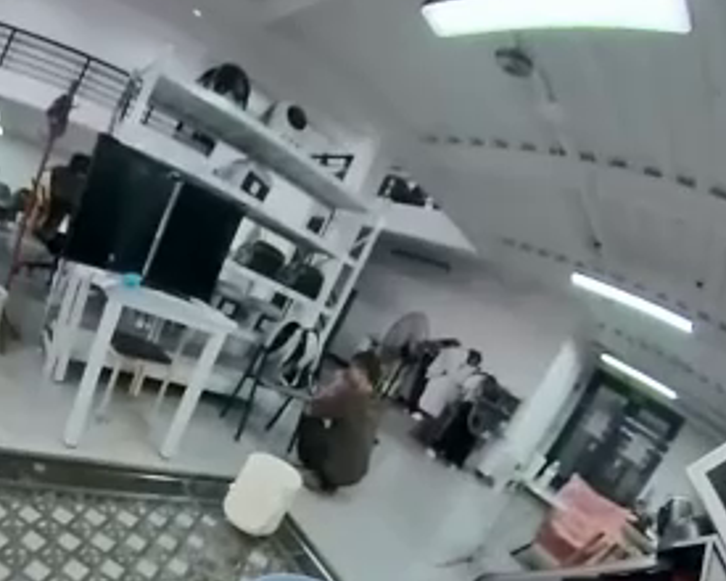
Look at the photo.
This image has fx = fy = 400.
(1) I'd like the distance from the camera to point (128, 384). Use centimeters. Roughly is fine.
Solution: Close to 221 cm.
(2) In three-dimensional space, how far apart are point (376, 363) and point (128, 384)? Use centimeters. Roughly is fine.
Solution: Just about 159 cm.
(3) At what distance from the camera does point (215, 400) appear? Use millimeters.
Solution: 2838 mm from the camera.
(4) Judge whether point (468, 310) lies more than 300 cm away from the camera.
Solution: Yes.
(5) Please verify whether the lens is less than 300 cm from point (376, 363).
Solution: Yes.
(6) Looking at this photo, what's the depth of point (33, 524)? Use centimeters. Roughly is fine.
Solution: The depth is 26 cm.
